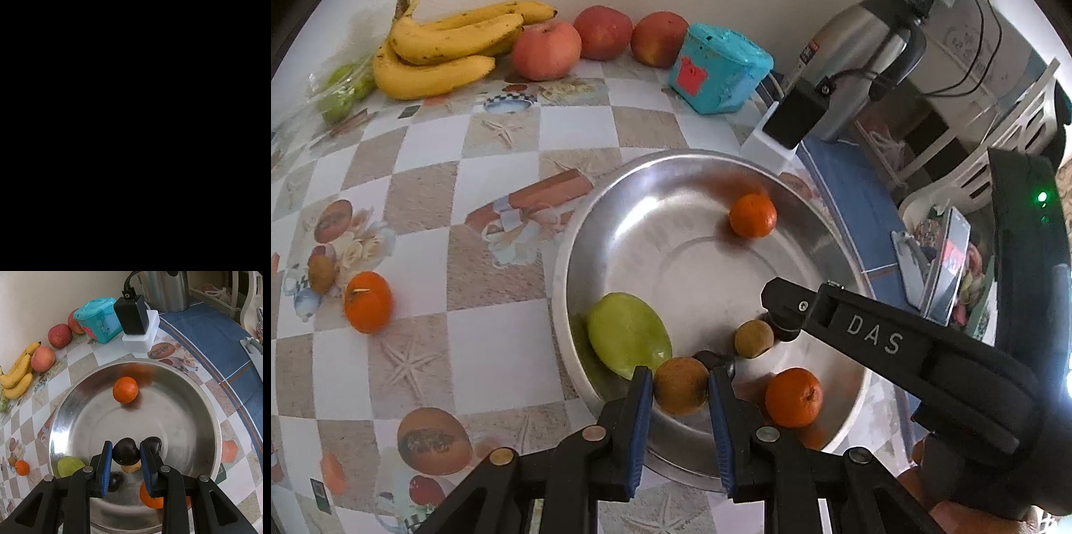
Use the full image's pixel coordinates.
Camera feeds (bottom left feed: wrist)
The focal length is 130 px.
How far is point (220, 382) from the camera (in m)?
0.153
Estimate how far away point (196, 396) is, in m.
0.132
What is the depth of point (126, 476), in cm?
15.4
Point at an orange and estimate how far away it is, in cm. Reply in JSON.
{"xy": [125, 390], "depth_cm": 16.3}
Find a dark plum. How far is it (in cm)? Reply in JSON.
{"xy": [126, 453], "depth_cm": 10.9}
